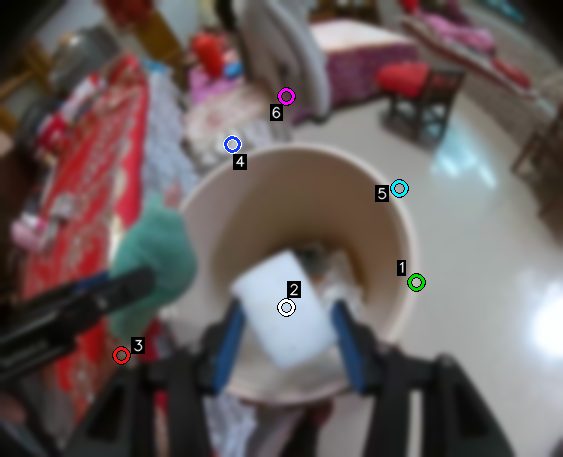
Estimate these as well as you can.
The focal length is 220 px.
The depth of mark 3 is 14 cm.
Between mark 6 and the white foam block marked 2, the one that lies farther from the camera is mark 6.
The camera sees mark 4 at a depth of 70 cm.
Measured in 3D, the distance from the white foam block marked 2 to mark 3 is 18 cm.
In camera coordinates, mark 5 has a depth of 95 cm.
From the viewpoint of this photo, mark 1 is 15 cm away.
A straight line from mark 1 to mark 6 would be 69 cm long.
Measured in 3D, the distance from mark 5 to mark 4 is 78 cm.
